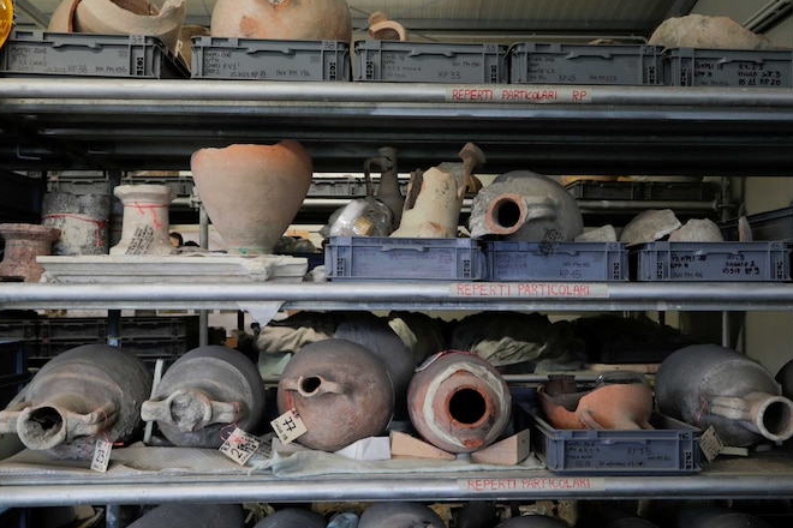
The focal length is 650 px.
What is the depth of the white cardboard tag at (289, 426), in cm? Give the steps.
Opposite edges: (276, 436), (302, 418)
True size ≈ 11.3 cm
Size in pixels = √((302 − 276)² + (436 − 418)²) = 32 px
Distance from the camera = focal length × true size ÷ size in pixels = 650 × 11.3 ÷ 32 = 229.5 cm
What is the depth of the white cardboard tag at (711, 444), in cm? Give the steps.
Opposite edges: (702, 432), (717, 456)
True size ≈ 10.8 cm
Size in pixels = √((717 − 702)² + (456 − 432)²) = 28 px
Distance from the camera = focal length × true size ÷ size in pixels = 650 × 10.8 ÷ 28 = 250.7 cm
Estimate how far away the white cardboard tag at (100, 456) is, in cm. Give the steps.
Opposite edges: (104, 439), (98, 472)
True size ≈ 11.8 cm
Size in pixels = √((104 − 98)² + (472 − 439)²) = 34 px
Distance from the camera = focal length × true size ÷ size in pixels = 650 × 11.8 ÷ 34 = 225.6 cm
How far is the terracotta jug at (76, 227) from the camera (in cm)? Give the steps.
Opposite edges: (43, 223), (109, 223)
True size ≈ 26.8 cm
Size in pixels = 109 − 43 = 66 px
Distance from the camera = focal length × true size ÷ size in pixels = 650 × 26.8 ÷ 66 = 263.9 cm
